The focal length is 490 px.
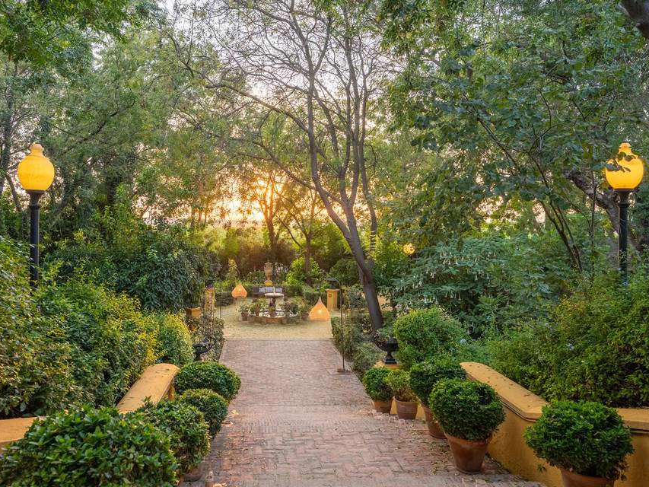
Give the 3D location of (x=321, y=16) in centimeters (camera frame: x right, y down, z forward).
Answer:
(-7, -536, 1156)

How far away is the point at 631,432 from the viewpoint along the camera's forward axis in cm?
335

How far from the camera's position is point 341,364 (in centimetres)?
1364

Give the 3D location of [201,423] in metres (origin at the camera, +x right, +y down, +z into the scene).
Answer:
(-1.00, 1.46, 3.94)

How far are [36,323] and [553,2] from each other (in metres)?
9.08

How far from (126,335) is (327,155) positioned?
38.1ft

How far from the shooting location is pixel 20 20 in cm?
596

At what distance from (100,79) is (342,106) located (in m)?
6.56

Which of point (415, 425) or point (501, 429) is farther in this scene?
point (415, 425)

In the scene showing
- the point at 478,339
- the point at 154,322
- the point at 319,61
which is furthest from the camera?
the point at 319,61

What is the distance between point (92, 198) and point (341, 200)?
6909 millimetres

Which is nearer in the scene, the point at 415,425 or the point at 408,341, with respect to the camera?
the point at 415,425

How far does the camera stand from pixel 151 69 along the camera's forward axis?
1296 centimetres

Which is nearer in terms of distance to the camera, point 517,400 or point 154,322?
point 517,400

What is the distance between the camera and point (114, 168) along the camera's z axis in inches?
550

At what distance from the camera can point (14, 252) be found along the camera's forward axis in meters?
3.76

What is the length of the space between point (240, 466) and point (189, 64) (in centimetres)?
1010

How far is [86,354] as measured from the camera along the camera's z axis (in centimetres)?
422

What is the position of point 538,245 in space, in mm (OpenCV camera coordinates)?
(4648, 42, 10742)

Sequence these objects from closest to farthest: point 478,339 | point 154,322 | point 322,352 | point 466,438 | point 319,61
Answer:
point 466,438 → point 154,322 → point 478,339 → point 319,61 → point 322,352

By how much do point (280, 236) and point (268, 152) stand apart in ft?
66.9

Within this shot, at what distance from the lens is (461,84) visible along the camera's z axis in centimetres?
514

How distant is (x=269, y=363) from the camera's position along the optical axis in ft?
44.2
